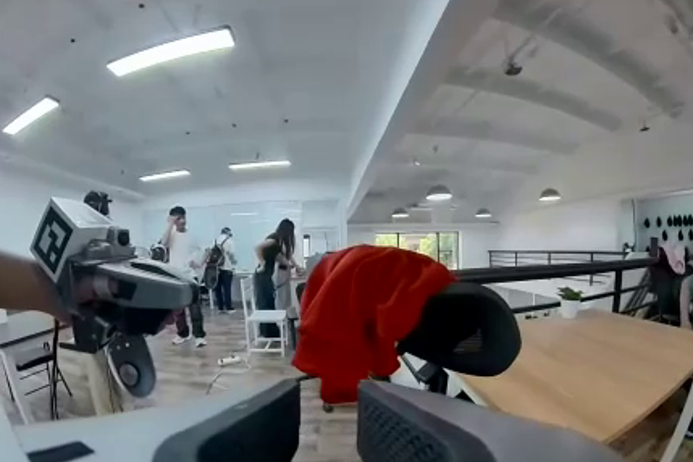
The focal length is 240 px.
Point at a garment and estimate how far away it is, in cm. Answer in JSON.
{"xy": [364, 299], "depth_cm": 26.5}
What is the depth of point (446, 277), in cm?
27.0
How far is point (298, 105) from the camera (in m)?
3.860
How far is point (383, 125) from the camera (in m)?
2.055
